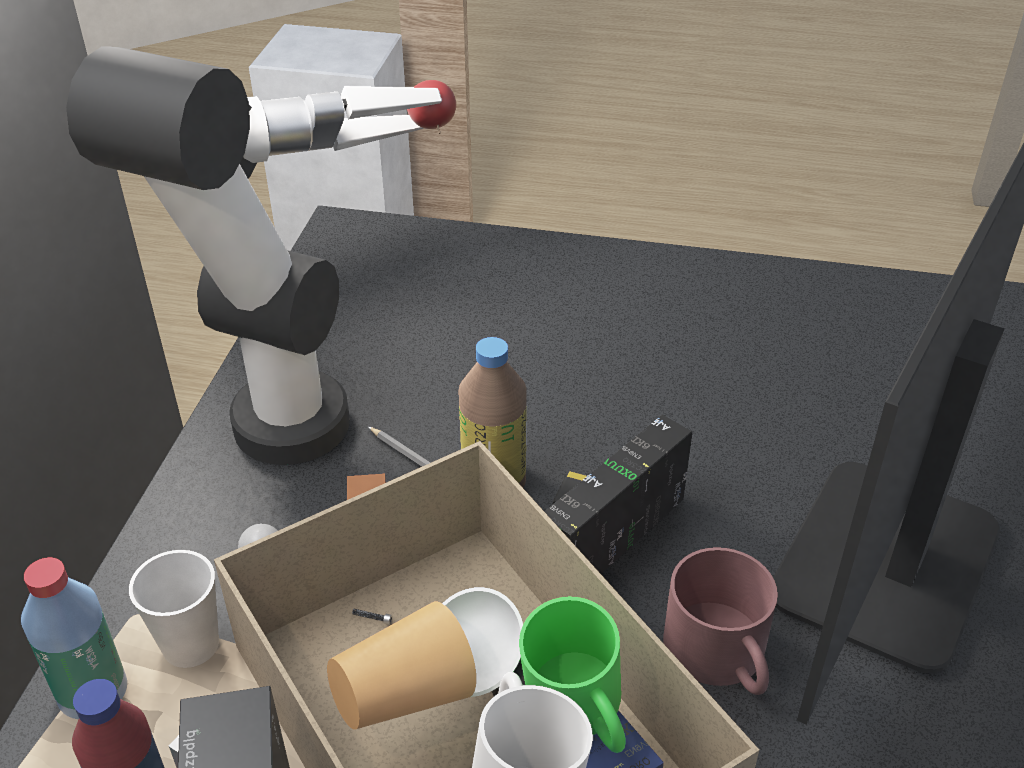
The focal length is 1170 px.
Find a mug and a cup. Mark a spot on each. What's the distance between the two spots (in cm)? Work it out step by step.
Mug: at (724, 603), depth ≈ 108.0 cm
Cup: at (173, 592), depth ≈ 104.0 cm
Gap in the image plane ≈ 49.8 cm
Depth gap = 108.0 - 104.0 = 4.0 cm
Straight-line distance = √(gap in the image plane² + depth gap²) = √(49.8² + 4.0²) = 50.0 cm
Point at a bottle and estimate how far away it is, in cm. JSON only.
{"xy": [68, 633], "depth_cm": 92.3}
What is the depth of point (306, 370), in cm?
119.0
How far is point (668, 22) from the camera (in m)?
3.845
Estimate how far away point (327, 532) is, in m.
1.023
